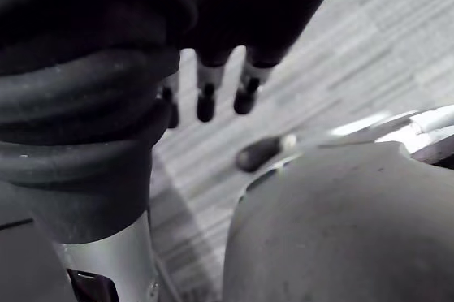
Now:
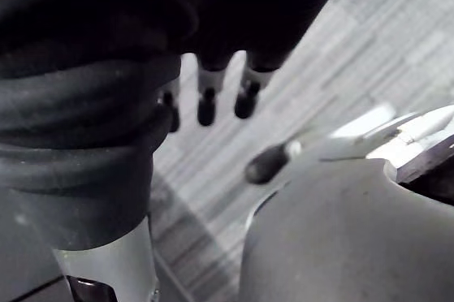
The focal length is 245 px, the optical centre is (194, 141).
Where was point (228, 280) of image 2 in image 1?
[198, 257]
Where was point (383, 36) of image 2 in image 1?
[400, 49]
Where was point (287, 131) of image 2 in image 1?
[285, 124]
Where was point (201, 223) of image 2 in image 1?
[183, 199]
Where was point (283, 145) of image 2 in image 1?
[279, 138]
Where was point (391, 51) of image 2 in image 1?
[403, 66]
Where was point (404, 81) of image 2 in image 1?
[408, 98]
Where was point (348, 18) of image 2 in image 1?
[370, 23]
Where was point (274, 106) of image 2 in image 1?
[278, 98]
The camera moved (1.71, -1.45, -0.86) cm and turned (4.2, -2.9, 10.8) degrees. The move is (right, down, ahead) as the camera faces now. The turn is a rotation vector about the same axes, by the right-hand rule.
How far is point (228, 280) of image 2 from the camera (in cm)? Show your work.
Match in image 1: (198, 257)
Lens distortion: small
With the camera's turn undone = (198, 257) rotated by (-4.2, 2.9, -10.8) degrees = (235, 276)
Parallax in x = 235 - 228 = 7 px, too small to triangulate
Depth ≈ 59.7 cm
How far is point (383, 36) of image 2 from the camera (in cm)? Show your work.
Match in image 1: (400, 49)
Lens distortion: small
With the camera's turn undone = (400, 49) rotated by (-4.2, 2.9, -10.8) degrees = (395, 27)
Parallax in x = 395 - 383 = 12 px
Pixels from centre = 395 - 194 = 201 px
Depth = (focal length · move right - pixels from centre · move ahead) / parallax = (245 · 1.71 - 201 · (-0.86)) / 12 = (418.95 - (-172.86)) / 12 = 591.81 / 12 = 49.3 cm
